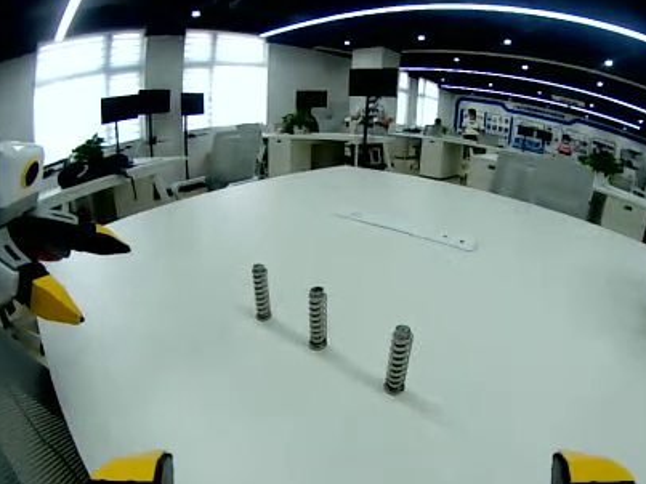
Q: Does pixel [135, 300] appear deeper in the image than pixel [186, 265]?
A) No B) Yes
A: A
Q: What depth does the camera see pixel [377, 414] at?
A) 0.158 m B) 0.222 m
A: B
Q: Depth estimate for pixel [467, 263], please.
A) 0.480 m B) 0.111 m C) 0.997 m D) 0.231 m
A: A
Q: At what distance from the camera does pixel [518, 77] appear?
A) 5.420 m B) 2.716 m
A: A
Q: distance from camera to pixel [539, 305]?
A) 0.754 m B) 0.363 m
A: B
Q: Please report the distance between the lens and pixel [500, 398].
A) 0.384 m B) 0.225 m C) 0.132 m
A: B
